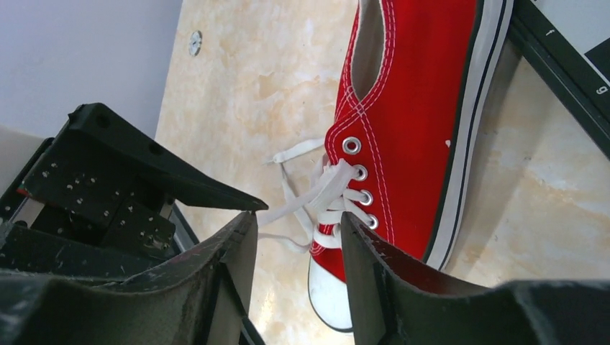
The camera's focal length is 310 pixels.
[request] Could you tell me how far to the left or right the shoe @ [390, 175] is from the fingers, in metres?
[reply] 0.049 metres to the right, approximately.
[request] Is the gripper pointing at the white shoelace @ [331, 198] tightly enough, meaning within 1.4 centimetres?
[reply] no
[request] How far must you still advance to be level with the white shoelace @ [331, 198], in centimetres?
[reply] 2.5 centimetres along the approach axis.
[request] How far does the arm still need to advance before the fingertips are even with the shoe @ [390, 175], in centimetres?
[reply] Roughly 2.3 centimetres.
